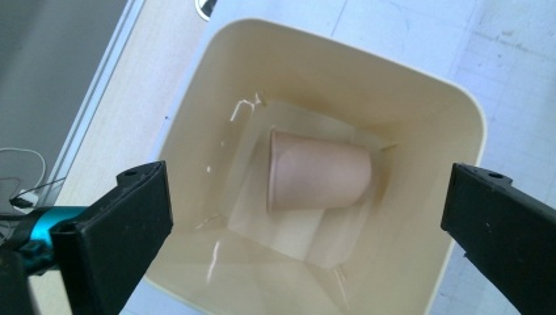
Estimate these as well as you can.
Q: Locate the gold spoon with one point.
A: I can't find the gold spoon in this picture.
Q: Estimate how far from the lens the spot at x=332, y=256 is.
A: 27.6 centimetres, roughly.
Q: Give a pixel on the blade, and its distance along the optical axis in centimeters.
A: I can't find the blade in this picture.
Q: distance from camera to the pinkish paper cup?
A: 22.5 centimetres, roughly.
